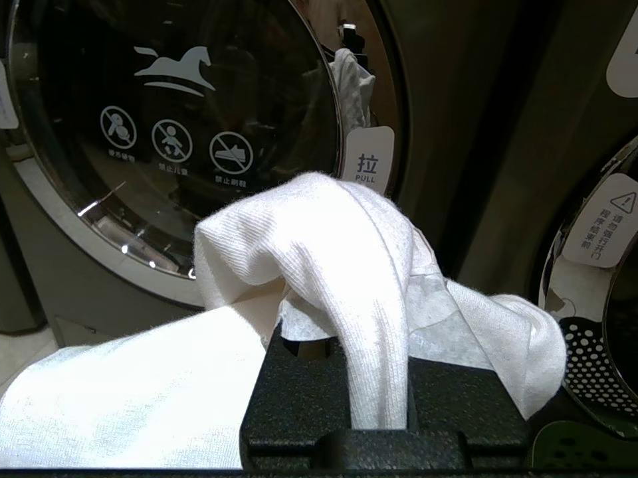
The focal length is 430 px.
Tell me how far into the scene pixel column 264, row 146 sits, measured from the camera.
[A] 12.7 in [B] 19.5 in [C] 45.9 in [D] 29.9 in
[B] 19.5 in
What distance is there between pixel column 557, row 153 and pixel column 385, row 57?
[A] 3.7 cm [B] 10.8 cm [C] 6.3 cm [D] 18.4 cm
[D] 18.4 cm
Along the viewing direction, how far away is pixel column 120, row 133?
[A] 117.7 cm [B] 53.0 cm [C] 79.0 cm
[B] 53.0 cm
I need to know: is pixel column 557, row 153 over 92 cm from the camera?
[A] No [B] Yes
[A] No
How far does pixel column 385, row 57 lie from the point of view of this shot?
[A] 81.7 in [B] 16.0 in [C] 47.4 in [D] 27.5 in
[B] 16.0 in
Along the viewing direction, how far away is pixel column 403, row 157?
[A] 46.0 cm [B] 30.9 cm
[A] 46.0 cm
